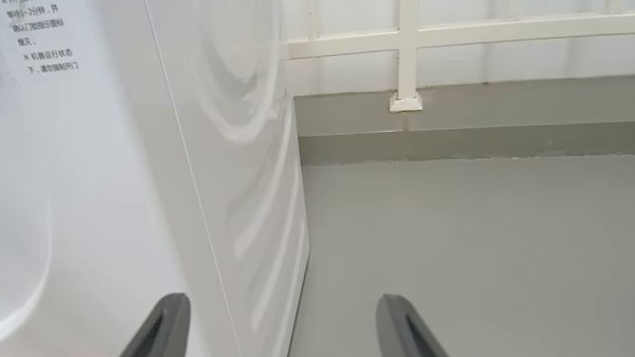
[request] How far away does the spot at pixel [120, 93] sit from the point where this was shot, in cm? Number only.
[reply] 24.0
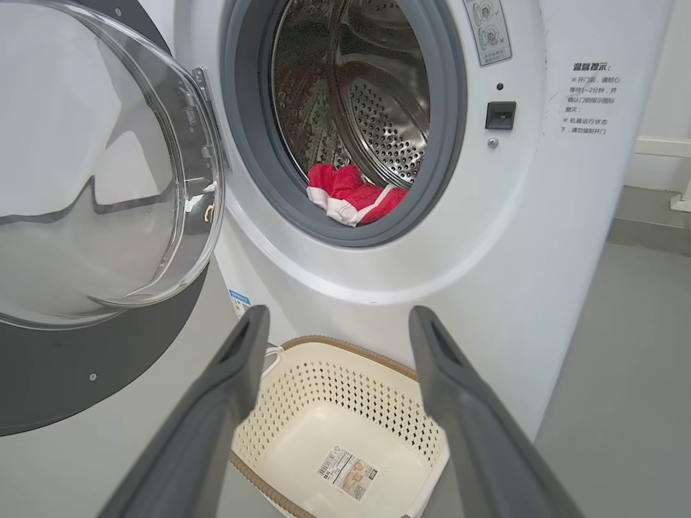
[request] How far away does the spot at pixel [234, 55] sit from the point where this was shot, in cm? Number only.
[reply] 43.4
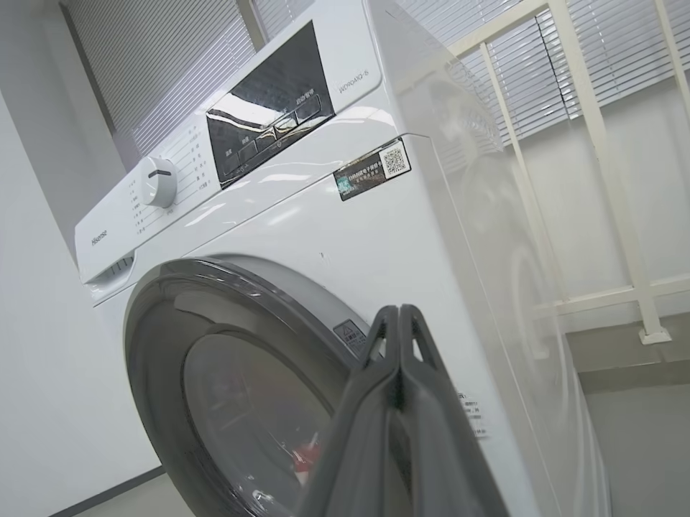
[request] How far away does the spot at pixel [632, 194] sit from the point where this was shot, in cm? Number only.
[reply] 85.0
